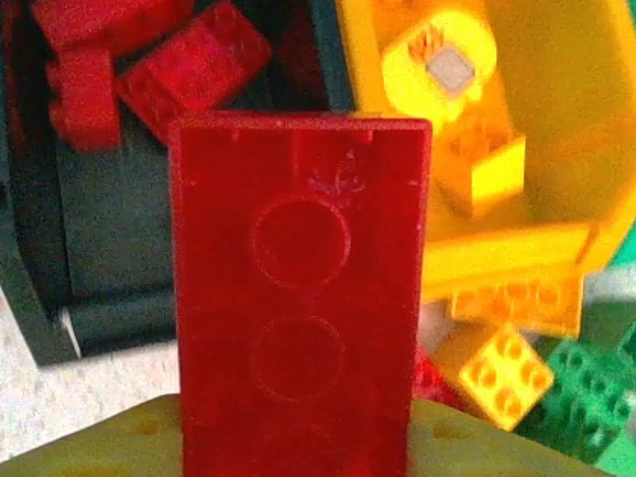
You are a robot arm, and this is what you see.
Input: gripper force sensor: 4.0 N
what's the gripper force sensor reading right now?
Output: 4.0 N
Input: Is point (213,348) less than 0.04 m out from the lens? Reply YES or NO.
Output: NO
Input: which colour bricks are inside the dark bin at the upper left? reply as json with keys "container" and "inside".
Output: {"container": "dark bin", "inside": "red bricks"}
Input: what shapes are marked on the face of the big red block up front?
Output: a row of circles
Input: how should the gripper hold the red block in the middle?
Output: grip it gently but firmly by its two long sides so it doesn't twist or slip.
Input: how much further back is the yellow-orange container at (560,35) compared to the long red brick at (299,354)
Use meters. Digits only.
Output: 0.185
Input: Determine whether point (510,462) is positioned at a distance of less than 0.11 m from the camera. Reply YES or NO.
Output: YES
